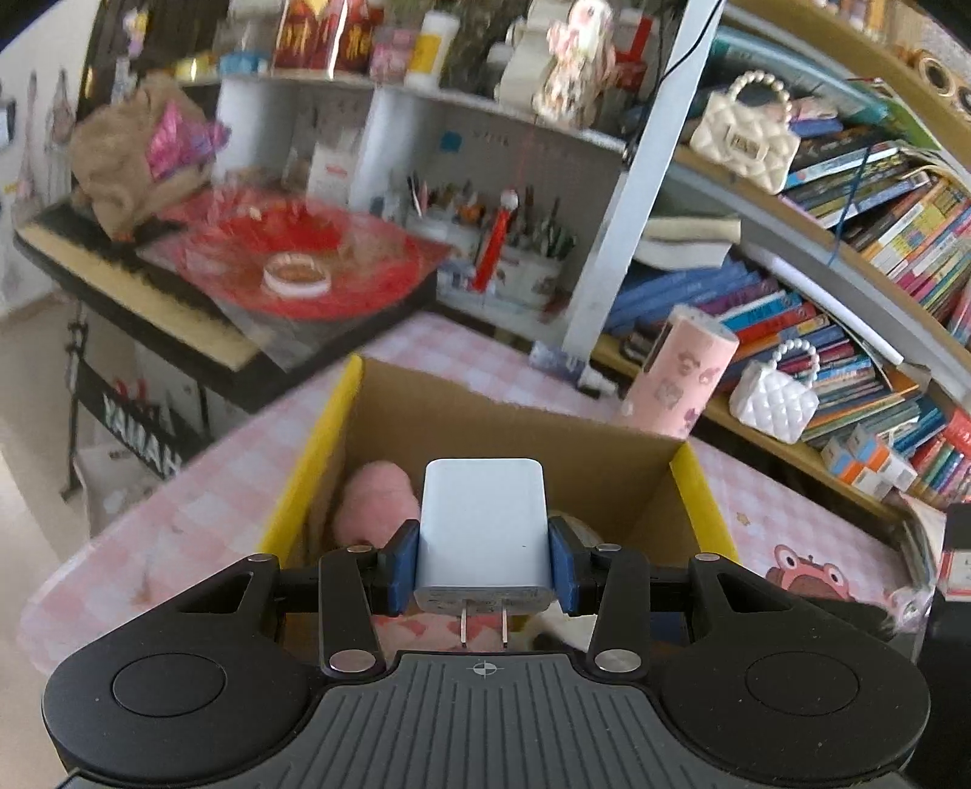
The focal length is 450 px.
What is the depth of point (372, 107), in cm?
56.4
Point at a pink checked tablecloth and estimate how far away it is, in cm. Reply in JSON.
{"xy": [182, 516], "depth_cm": 26.4}
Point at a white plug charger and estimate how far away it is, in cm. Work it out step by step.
Pixel: (484, 528)
Endpoints: (482, 459), (484, 613)
Span in the image = √((484 - 482)² + (613 - 459)²) = 154 px
Physical span ≈ 4.7 cm
Distance from the camera = focal length · physical span / span in the image = 450 · 4.7 / 154 = 13.7 cm
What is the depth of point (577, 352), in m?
0.59
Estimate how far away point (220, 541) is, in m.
0.26
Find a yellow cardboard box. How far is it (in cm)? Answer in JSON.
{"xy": [698, 492], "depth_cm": 27.4}
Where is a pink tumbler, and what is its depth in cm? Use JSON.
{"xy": [680, 377], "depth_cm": 43.6}
